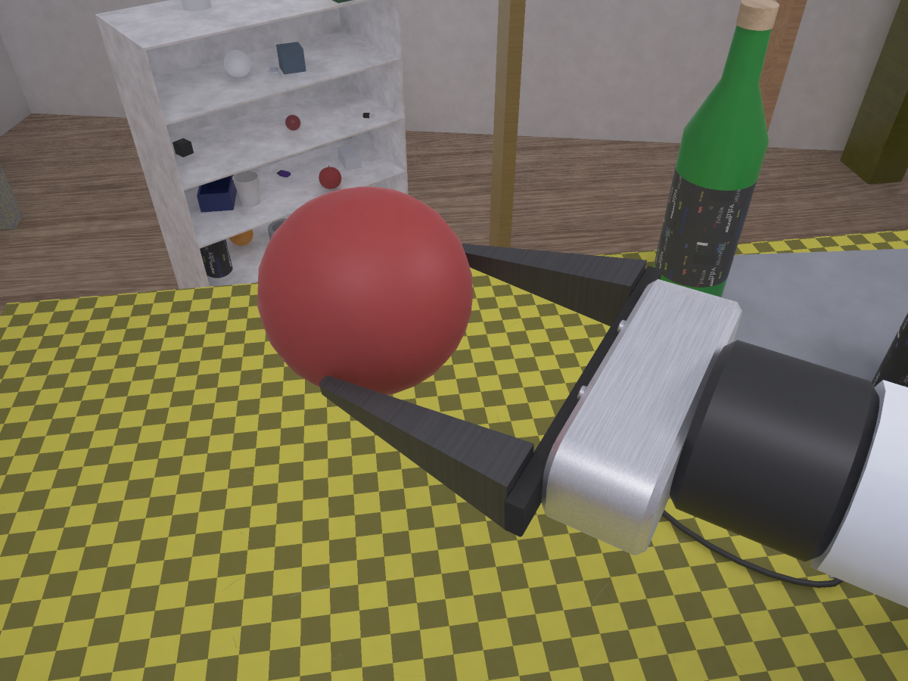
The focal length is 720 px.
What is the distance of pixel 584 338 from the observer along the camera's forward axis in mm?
736

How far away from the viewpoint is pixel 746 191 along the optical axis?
669 mm

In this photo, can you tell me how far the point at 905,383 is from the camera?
60.0 centimetres

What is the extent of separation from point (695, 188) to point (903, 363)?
230 millimetres

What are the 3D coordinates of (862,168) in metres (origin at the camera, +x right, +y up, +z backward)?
(1.635, 0.688, -2.884)

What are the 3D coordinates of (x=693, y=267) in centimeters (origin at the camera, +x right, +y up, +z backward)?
(23.9, 7.3, -71.9)

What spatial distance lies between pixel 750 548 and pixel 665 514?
0.215ft

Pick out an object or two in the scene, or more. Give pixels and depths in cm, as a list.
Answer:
- bottle [719, 163]: 64.7 cm

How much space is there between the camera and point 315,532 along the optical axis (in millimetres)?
559

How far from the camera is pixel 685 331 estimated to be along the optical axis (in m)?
0.236

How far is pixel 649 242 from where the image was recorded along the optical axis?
2543 mm

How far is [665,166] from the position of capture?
9.766 ft

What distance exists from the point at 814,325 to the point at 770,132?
8.741ft

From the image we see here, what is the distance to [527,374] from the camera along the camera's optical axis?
0.694 m

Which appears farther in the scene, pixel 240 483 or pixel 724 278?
pixel 724 278

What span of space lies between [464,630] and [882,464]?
371 mm

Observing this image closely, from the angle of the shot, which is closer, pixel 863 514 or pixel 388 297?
pixel 863 514

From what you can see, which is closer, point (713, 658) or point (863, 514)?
point (863, 514)
